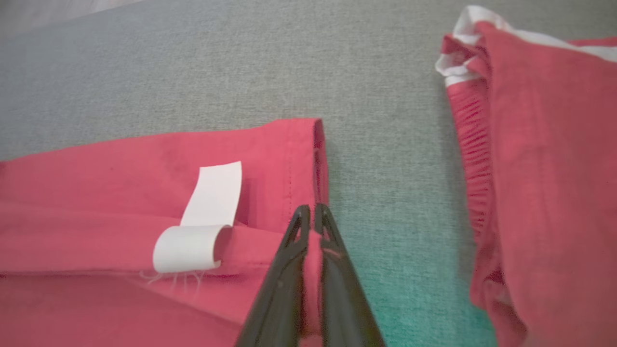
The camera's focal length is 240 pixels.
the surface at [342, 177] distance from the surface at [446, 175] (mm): 55
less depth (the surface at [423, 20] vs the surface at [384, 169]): surface at [384, 169]
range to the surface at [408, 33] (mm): 159
